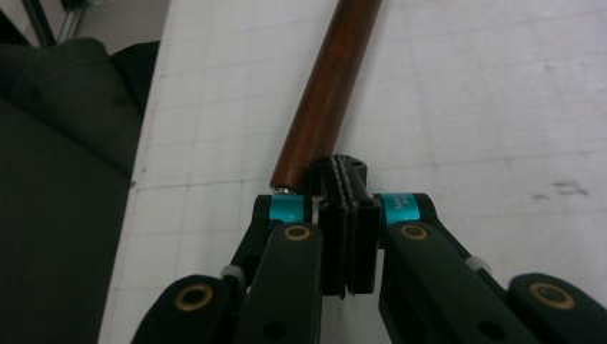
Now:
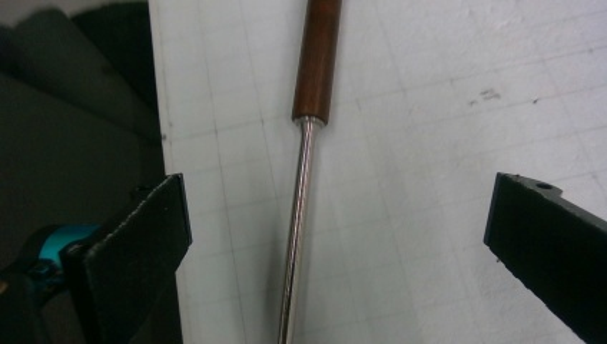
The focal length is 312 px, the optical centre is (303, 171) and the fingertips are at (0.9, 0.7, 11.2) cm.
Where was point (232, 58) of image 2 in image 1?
[228, 101]
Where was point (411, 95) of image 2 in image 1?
[445, 173]
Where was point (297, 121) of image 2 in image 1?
[276, 189]
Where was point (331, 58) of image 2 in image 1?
[337, 113]
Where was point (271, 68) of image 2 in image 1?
[267, 117]
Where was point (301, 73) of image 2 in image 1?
[292, 129]
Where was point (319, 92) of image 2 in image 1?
[310, 157]
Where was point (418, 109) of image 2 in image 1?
[453, 195]
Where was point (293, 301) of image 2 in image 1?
out of view
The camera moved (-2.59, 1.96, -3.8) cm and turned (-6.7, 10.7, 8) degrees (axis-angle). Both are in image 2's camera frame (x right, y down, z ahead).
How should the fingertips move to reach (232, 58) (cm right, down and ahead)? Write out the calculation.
Match in image 1: (228, 101)
Lens distortion: small
Corrected for the turn = (228, 101) rotated by (6.7, -10.7, -8) degrees = (146, 72)
Disparity in x = 146 - 232 = -86 px
Pixels from centre = 146 - 303 = -157 px
Depth = (focal length * move right - pixels from centre * move ahead) / disparity = (312 * (-2.59) - (-157) * (-3.8)) / (-86) = (-808.08 - 596.6) / (-86) = -1404.68 / (-86) = 16.3 cm
Right of the camera = (x - centre x) * depth / focal length = (232 - 303) * 16.3 / 312 = -3.7 cm
Down from the camera = (y - centre y) * depth / focal length = (58 - 171) * 16.3 / 312 = -5.9 cm
From the fingertips = (right, down, depth) - fingertips = (-3.7, -5.9, 16.3) - (0.9, 0.7, 11.2) = (-4.6, -6.6, 5.1) cm
Would closing now pinch that exact spot? no
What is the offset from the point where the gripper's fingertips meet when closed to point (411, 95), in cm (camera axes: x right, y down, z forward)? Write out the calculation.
Match in image 1: (445, 173)
Lens distortion: small
Corrected for the turn = (445, 173) rotated by (6.7, -10.7, -8) degrees = (377, 123)
Disparity in x = 377 - 411 = -34 px
Pixels from centre = 377 - 303 = 74 px
Depth = (focal length * move right - pixels from centre * move ahead) / disparity = (312 * (-2.59) - 74 * (-3.8)) / (-34) = (-808.08 - (-281.2)) / (-34) = -526.88 / (-34) = 15.5 cm
Right of the camera = (x - centre x) * depth / focal length = (411 - 303) * 15.5 / 312 = 5.4 cm
Down from the camera = (y - centre y) * depth / focal length = (95 - 171) * 15.5 / 312 = -3.8 cm
From the fingertips = (right, down, depth) - fingertips = (5.4, -3.8, 15.5) - (0.9, 0.7, 11.2) = (4.5, -4.5, 4.3) cm
Would closing now pinch that exact spot? no
